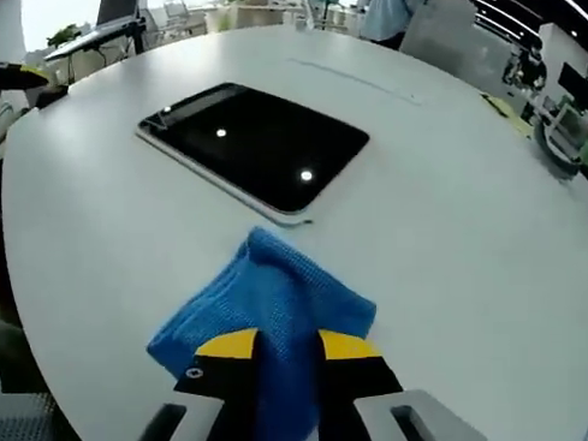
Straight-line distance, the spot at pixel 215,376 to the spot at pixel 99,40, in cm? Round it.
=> Around 83 cm
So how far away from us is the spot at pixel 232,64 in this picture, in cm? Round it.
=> Around 41 cm
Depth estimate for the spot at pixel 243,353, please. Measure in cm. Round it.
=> Around 9 cm
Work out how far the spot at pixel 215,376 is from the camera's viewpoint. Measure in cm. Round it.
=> Around 7 cm
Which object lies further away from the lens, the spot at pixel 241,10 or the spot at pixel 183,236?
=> The spot at pixel 241,10
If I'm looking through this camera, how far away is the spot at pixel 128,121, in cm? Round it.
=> Around 26 cm
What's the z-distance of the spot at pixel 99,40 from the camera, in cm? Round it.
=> Around 41 cm
